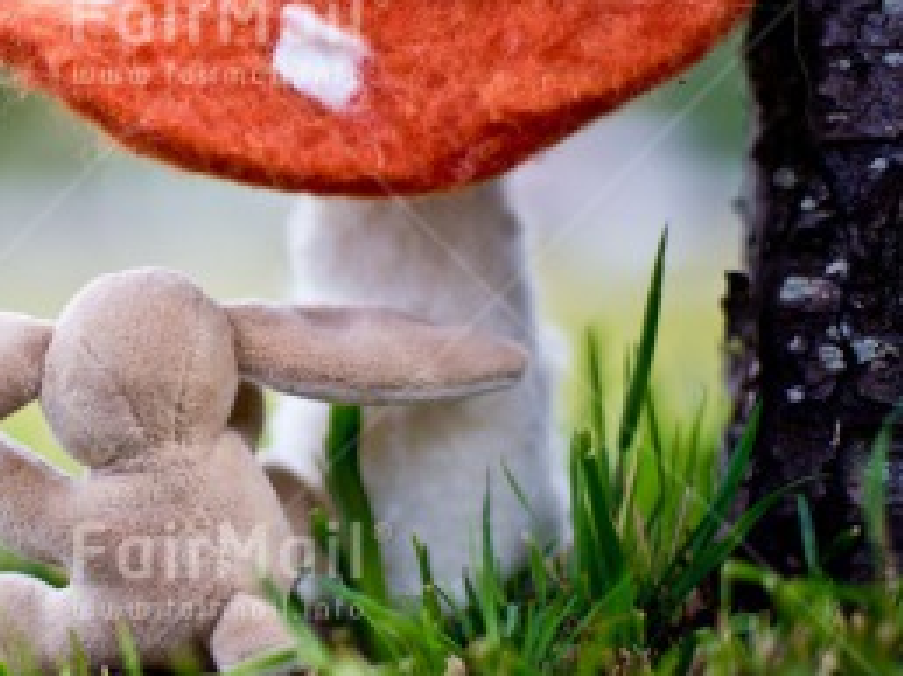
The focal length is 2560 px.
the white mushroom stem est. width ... 7 cm
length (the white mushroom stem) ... 10 cm
